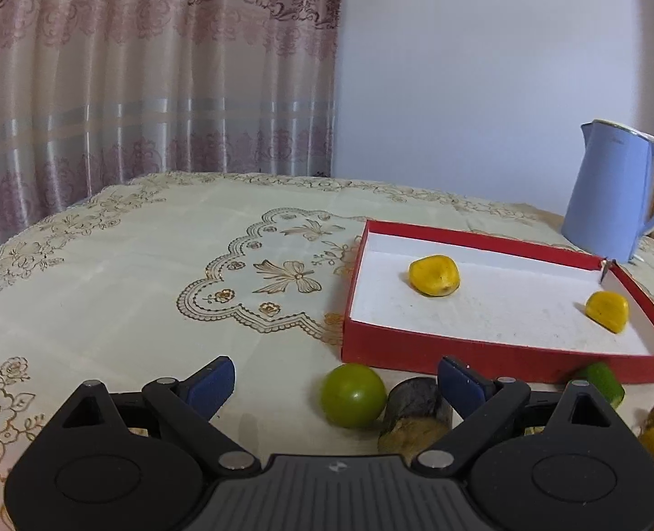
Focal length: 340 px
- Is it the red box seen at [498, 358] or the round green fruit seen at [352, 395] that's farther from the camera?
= red box
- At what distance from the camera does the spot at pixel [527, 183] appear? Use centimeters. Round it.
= 105
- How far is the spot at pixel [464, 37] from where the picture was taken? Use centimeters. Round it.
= 95
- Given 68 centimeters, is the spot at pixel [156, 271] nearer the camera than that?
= Yes.
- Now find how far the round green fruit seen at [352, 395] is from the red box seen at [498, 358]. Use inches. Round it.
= 4
